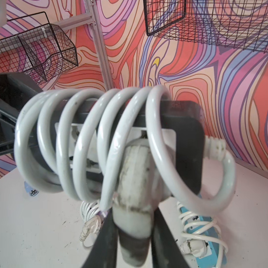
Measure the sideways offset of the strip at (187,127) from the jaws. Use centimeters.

2.8cm to the right.

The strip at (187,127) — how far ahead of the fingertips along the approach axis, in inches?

0.5in.

